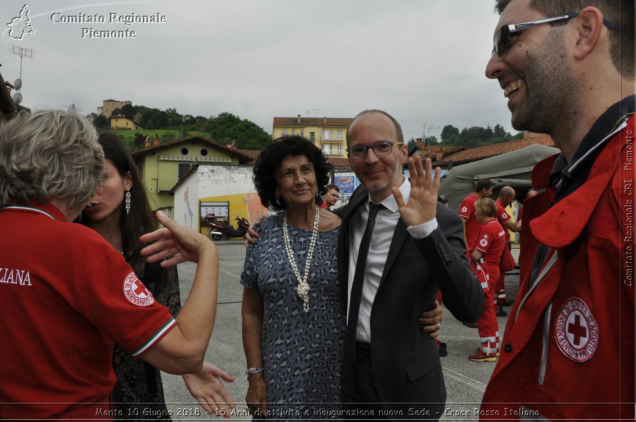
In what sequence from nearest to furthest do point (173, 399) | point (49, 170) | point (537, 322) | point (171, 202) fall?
point (537, 322)
point (49, 170)
point (173, 399)
point (171, 202)

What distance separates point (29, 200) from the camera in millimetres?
1316

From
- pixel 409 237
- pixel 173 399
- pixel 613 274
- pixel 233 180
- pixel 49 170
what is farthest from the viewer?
pixel 233 180

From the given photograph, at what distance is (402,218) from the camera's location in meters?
1.73

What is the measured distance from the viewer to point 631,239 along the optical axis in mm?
879

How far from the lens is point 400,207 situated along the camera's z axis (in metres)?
1.73

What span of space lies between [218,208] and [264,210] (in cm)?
331

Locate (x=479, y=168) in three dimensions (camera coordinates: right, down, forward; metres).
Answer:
(3.90, -1.03, 9.49)

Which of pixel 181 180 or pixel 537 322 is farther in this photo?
pixel 181 180

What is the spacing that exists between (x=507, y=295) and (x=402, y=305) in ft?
26.9

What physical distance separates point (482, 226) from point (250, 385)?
5088mm

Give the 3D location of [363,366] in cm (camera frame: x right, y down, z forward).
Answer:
(23, 81, 204)

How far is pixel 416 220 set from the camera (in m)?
1.70

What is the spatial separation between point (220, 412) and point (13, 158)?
4.21 feet

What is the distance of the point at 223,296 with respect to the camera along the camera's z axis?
823cm

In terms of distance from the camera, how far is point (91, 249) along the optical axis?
1.21 m

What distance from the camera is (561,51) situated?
47.3 inches

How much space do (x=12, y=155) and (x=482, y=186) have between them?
691 centimetres

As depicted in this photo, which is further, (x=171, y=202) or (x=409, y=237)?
(x=171, y=202)

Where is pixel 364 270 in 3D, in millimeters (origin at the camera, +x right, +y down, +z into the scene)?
(245, 315, 2064)

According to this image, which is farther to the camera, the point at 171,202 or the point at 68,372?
the point at 171,202

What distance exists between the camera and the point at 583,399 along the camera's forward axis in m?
0.98

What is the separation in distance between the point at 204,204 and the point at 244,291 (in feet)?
82.6
